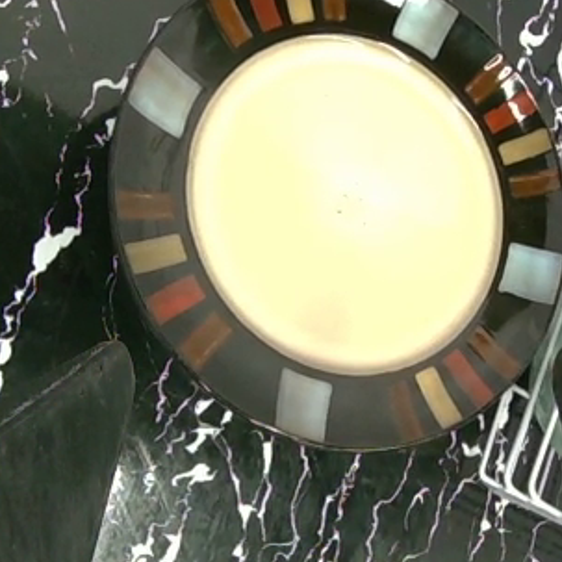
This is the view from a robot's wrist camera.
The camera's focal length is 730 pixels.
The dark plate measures 22.0 cm across.
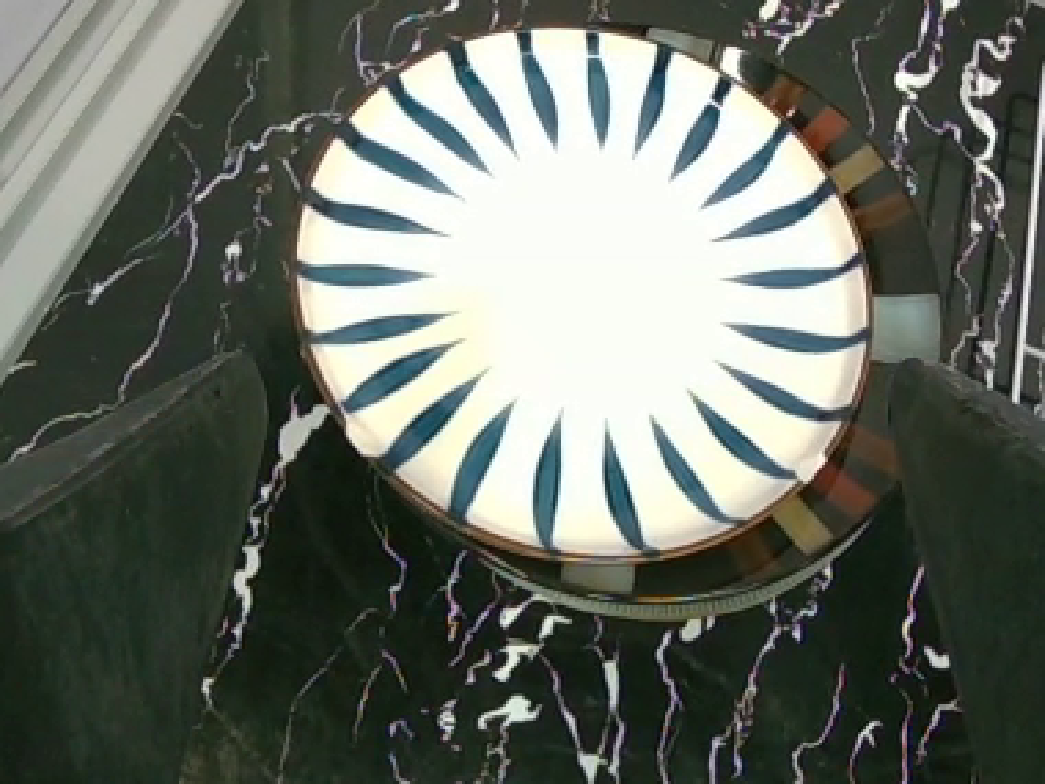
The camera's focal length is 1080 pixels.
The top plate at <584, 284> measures 19.7 cm across.
